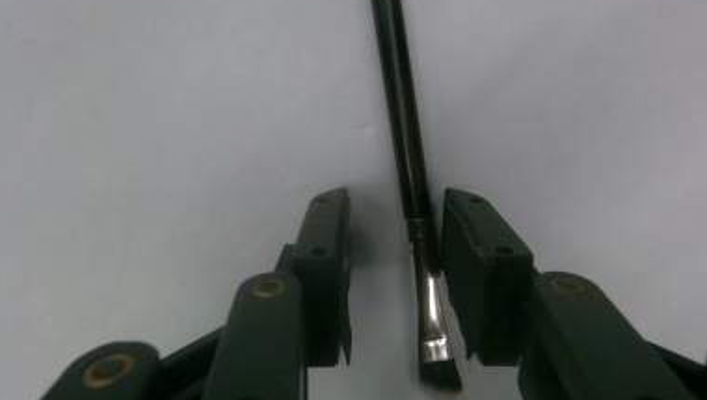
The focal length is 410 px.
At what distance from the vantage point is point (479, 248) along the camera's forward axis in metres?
0.072

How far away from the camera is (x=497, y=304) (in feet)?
0.231

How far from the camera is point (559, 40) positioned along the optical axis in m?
0.104

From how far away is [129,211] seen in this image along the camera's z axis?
0.107 metres

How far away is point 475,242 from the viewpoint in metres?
0.074

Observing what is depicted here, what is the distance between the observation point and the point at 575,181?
0.109 metres

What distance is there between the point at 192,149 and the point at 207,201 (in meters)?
0.014

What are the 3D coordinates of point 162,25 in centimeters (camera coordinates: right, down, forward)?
(-4.8, -4.4, 10.1)

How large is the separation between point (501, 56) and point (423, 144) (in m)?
0.030

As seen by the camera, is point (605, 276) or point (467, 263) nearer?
point (467, 263)

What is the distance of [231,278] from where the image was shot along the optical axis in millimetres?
110

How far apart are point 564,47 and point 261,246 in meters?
0.096

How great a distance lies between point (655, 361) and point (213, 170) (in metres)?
0.098

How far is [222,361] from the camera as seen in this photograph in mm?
53

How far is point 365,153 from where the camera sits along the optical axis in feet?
0.350

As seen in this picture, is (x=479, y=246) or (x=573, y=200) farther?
(x=573, y=200)

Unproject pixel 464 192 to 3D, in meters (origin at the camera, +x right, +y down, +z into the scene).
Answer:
(0.027, -0.002, 0.099)

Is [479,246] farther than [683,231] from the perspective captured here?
No

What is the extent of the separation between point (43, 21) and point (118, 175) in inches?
1.64

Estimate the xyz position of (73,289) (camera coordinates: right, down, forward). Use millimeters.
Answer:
(-76, 24, 109)

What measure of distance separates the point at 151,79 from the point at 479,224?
87mm
